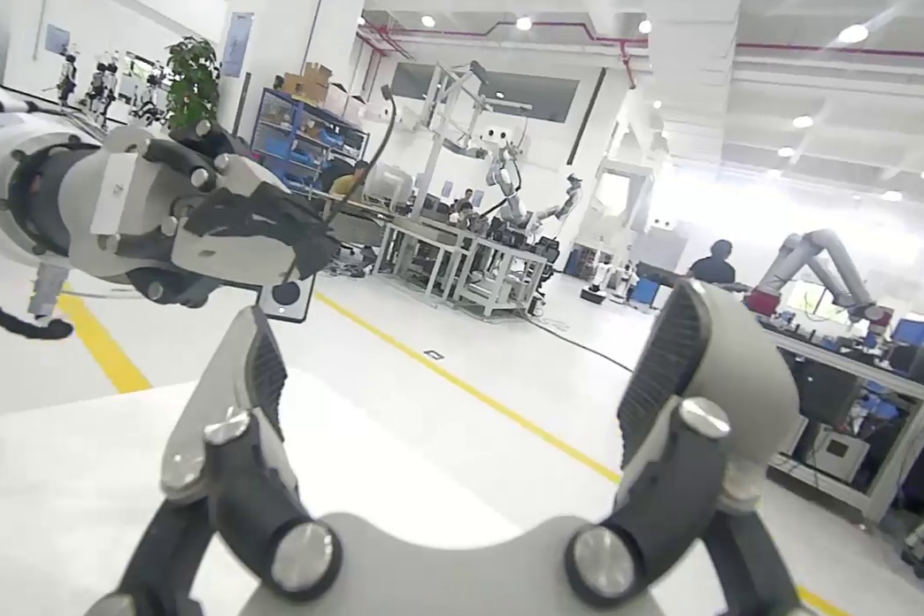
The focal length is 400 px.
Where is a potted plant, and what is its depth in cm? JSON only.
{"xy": [193, 96], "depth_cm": 450.1}
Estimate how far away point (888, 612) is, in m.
1.635
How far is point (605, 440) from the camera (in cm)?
235.1
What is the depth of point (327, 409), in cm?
56.3
